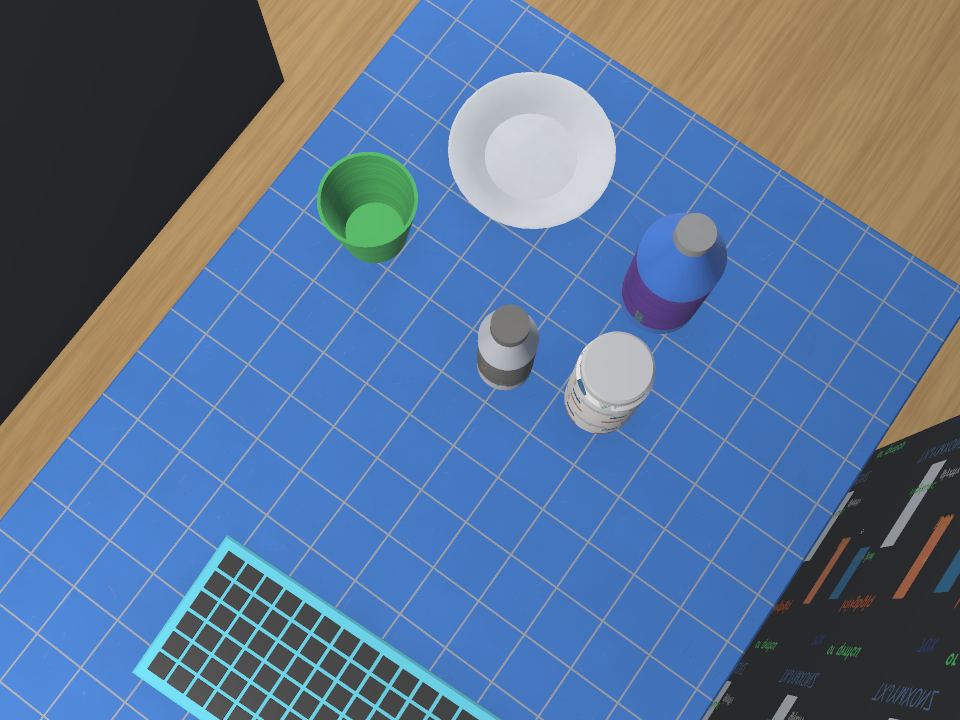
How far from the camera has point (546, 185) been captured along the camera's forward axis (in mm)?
1025

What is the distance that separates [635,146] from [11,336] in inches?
36.23

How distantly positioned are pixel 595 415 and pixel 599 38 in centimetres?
106.0

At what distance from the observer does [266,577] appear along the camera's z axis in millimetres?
933

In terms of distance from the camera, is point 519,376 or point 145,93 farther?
point 145,93

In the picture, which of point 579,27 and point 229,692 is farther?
point 579,27

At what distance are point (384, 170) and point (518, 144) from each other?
0.138 metres

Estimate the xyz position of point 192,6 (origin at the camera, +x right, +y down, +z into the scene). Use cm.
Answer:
(-35.5, -43.6, 141.8)

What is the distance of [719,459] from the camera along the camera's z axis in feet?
3.202

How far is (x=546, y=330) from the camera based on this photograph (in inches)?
39.34

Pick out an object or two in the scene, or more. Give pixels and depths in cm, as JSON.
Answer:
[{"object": "plate", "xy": [532, 150], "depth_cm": 103.2}]

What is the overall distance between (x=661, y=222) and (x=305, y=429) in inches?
13.56

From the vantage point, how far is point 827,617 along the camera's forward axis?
4.053 ft

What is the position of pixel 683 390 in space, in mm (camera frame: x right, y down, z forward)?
(175, 26, 989)

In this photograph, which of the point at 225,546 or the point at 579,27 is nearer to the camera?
the point at 225,546

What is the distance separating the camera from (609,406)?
34.15 inches

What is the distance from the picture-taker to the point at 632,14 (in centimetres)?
181.4

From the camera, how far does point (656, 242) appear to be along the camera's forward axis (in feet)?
2.874
